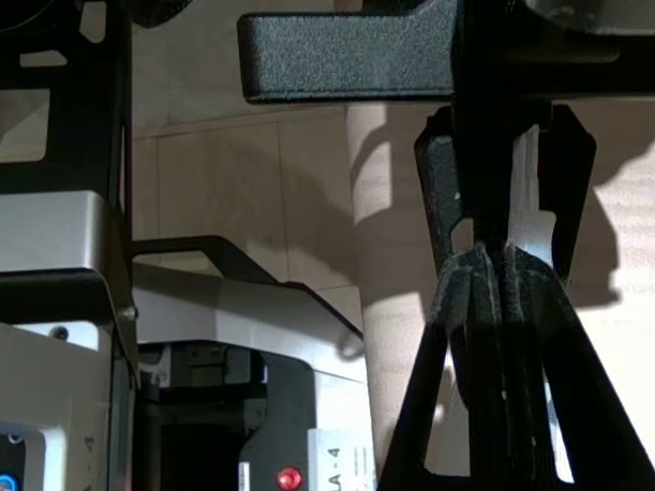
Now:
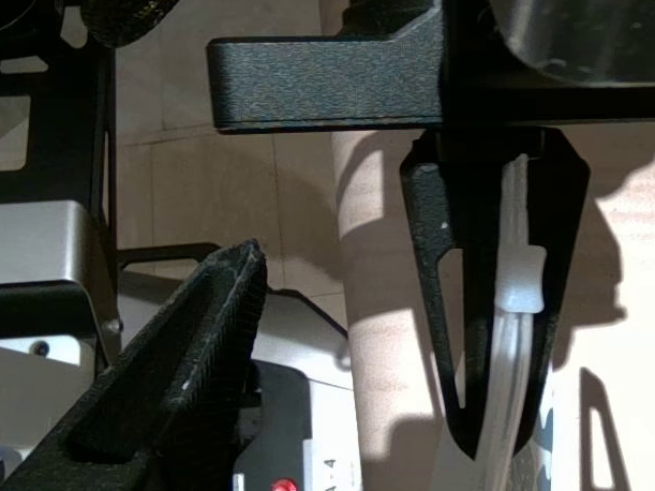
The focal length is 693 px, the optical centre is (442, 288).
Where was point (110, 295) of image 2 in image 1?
[126, 283]
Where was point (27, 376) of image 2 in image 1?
[51, 359]
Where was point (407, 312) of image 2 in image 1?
[416, 296]
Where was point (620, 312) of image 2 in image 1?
[614, 295]
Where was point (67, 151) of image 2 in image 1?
[85, 143]
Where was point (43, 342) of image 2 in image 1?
[62, 327]
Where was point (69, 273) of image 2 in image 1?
[87, 261]
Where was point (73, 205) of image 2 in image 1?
[92, 195]
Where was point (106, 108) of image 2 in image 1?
[123, 102]
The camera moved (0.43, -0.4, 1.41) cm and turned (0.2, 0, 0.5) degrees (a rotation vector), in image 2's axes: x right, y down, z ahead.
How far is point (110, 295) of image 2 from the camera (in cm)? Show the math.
Same point in image 1: (126, 283)
Lens distortion: small
Corrected for the turn = (126, 283) rotated by (-0.2, 0, -0.5) degrees = (126, 288)
Shift in x = 126 - 110 = 16 px
Pixels from centre = 126 - 442 = -316 px
Depth = (focal length * move right - pixels from centre * move ahead) / shift = (693 * 0.43 - (-316) * 1.41) / 16 = (297.99 - (-445.56)) / 16 = 743.55 / 16 = 46.5 cm
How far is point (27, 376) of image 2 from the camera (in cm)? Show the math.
Same point in image 1: (51, 359)
Lens distortion: too large to triangulate
Estimated depth: about 35.3 cm
